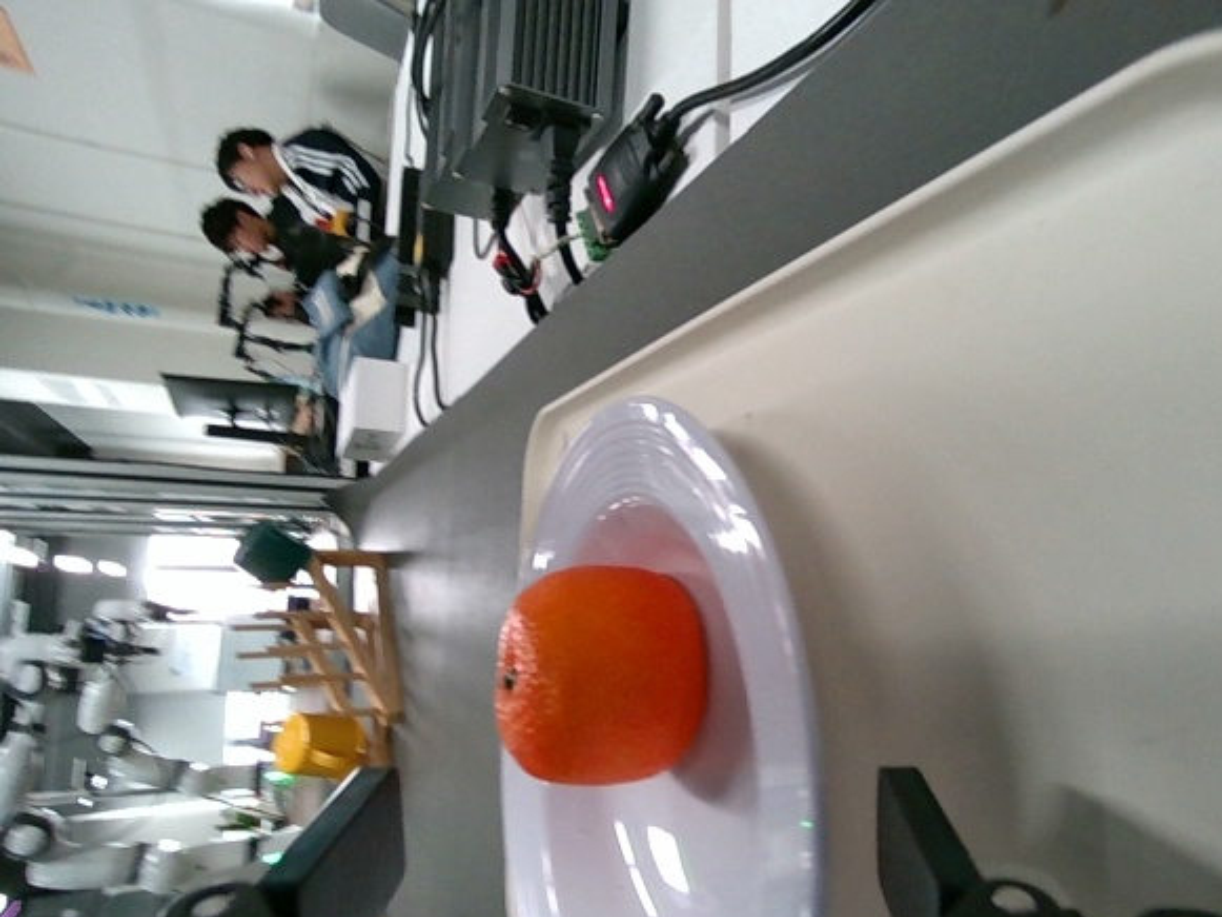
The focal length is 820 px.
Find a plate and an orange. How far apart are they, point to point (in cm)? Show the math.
Plate: pixel (665, 888), depth ≈ 27.2 cm
Orange: pixel (600, 663), depth ≈ 23.4 cm
Difference across the image ≈ 8.5 cm
Depth difference = 27.2 - 23.4 = 3.8 cm
Distance = sqrt(difference across the image^2 + depth difference^2) = sqrt(8.5^2 + 3.8^2) = 9.3 cm
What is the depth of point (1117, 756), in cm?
13.7
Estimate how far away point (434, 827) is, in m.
0.64
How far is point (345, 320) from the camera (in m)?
1.13
